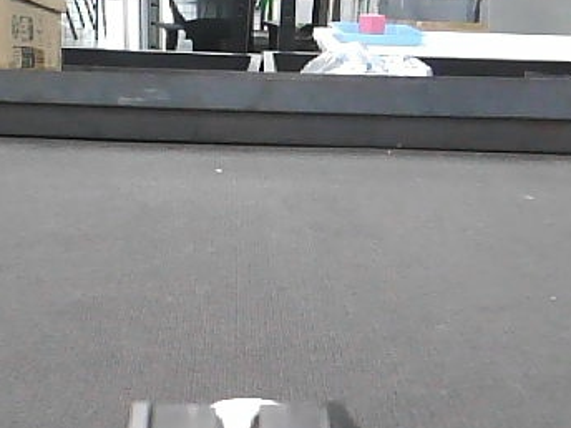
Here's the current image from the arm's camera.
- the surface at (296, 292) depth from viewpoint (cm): 57
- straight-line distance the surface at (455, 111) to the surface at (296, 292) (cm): 47
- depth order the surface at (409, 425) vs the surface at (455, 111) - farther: surface at (455, 111)
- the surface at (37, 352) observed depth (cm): 46
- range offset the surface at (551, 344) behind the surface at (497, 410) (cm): 8
